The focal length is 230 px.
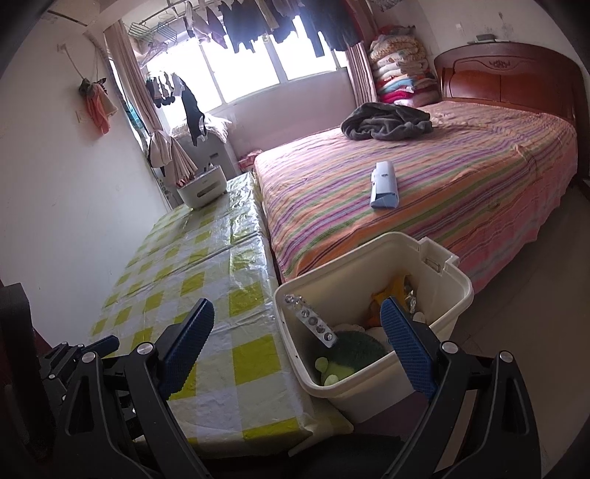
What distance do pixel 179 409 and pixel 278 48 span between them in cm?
320.7

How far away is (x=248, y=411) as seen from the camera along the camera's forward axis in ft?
0.576

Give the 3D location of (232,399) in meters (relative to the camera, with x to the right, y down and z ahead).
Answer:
(-0.068, 0.168, 0.191)

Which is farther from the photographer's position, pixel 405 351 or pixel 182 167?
pixel 182 167

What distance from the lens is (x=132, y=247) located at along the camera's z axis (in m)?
1.012

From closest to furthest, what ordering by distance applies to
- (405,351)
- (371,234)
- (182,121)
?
(405,351) < (371,234) < (182,121)

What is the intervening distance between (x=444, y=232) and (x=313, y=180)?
38.2 cm

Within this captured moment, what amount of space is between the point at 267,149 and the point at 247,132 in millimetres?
330

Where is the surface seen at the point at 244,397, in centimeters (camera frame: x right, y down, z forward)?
(-5.4, 16.2, 19.1)

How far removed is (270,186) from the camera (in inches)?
31.41

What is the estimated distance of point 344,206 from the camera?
0.438 m

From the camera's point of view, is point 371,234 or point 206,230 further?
point 206,230

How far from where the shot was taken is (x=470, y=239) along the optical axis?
16.24 inches

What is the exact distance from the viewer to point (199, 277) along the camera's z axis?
43.1 cm

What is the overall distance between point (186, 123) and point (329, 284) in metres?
2.219

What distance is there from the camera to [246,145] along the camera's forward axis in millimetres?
2554

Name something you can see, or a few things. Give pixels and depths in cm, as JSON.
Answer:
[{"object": "foil blister strip", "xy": [313, 324], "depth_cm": 28.1}]

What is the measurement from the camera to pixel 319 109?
8.284 feet
